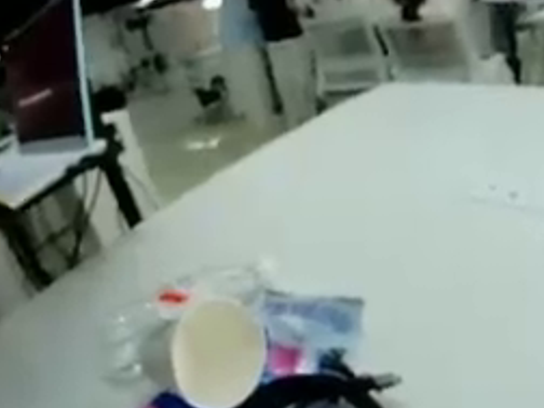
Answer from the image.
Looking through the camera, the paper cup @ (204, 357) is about 28.0 cm away.
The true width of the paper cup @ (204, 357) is 7.0 cm.
